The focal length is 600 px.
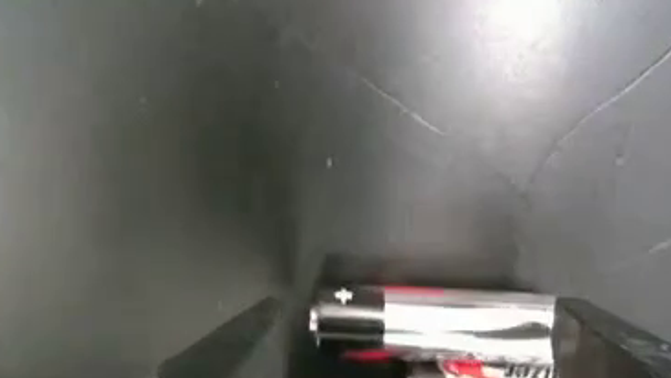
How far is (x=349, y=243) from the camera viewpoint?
0.131m

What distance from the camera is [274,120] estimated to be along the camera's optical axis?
0.126m

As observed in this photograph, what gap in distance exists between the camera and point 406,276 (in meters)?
0.133

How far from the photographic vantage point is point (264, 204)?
0.130 meters

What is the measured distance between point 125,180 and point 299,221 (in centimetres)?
3.8

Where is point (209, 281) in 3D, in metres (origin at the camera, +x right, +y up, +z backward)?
(-0.028, -0.021, -0.133)

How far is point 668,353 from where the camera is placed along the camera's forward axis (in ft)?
0.252

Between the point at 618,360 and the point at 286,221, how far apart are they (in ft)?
0.242

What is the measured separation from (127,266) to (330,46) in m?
0.065

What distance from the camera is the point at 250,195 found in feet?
0.424

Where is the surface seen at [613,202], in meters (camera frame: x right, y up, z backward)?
(0.062, -0.003, -0.129)

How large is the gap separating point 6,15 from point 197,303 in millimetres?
71

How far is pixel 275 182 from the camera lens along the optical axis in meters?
0.129

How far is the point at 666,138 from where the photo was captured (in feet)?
0.413

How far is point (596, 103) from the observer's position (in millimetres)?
125

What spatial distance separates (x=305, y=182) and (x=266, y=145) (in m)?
0.011

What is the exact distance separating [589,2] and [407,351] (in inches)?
3.23

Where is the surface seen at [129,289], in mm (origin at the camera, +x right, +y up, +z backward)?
(-46, -23, -134)
